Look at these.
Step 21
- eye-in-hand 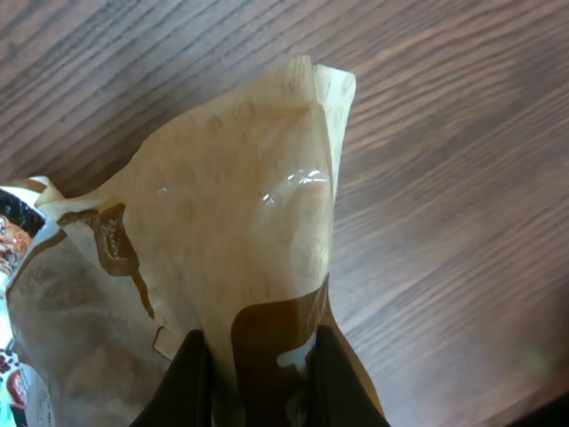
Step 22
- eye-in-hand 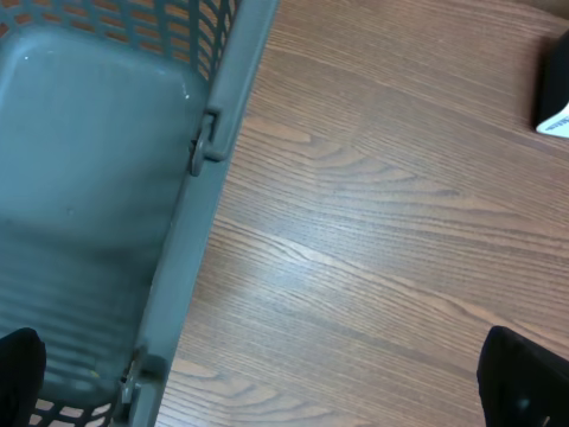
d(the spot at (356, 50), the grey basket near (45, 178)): 0.378 m
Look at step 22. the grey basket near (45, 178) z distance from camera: 0.379 m
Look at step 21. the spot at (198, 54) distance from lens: 0.222 m
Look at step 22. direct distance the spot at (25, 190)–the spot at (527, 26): 0.615 m
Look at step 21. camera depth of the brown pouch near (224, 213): 0.084 m
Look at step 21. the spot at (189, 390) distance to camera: 0.065 m
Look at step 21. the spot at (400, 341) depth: 0.328 m
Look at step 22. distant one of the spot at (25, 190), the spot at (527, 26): the spot at (527, 26)
